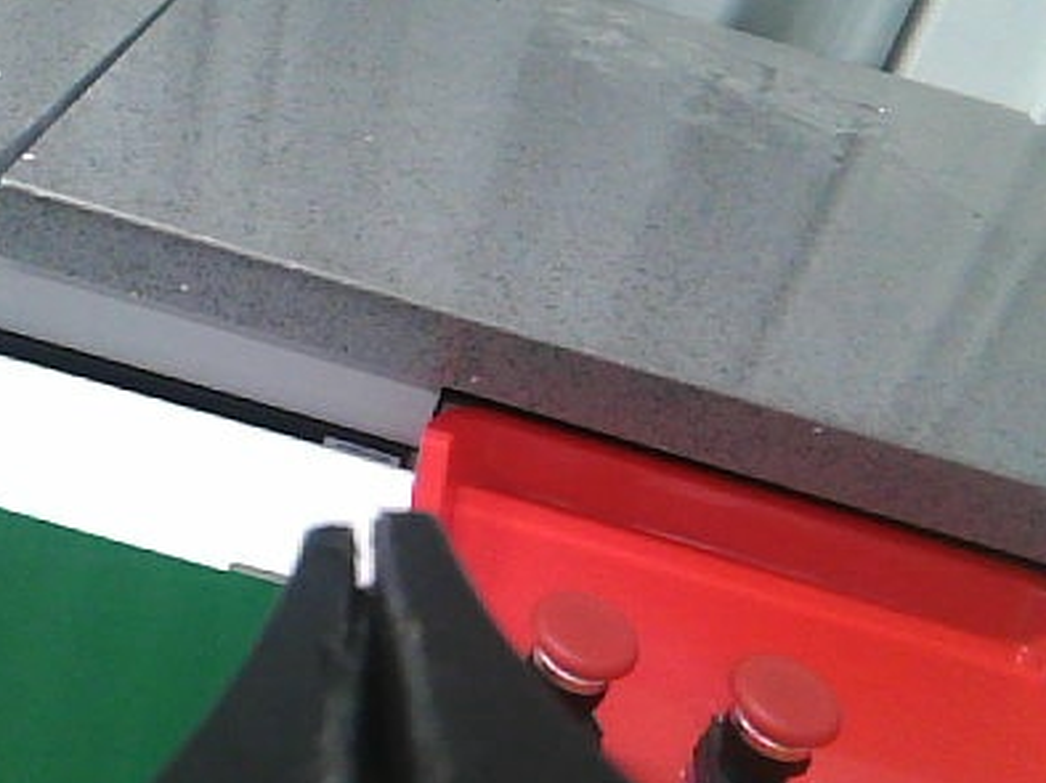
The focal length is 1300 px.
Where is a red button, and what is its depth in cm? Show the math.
Pixel: (784, 699)
Opposite edges: (736, 703), (837, 703)
Apparent span = 837 - 736 = 101 px
True span: about 3.5 cm
Depth = focal length * true span / apparent span = 1300 * 3.5 / 101 = 45.0 cm
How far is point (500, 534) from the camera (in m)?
0.59
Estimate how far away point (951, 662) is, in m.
0.59
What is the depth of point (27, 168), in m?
0.59
